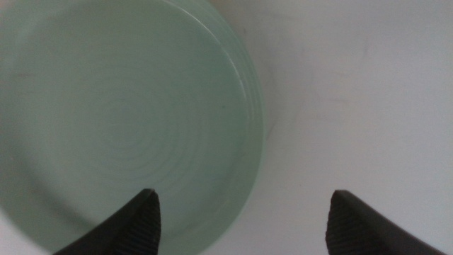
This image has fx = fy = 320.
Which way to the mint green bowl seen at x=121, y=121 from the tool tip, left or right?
left
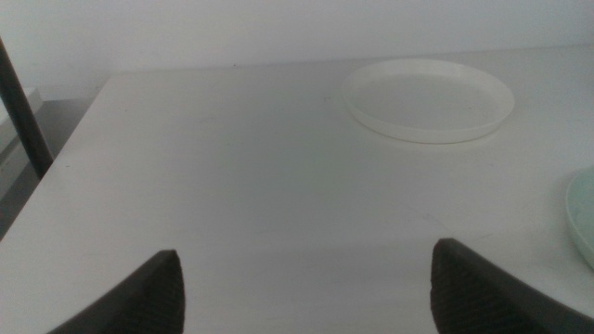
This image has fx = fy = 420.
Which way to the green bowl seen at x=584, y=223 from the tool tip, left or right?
right
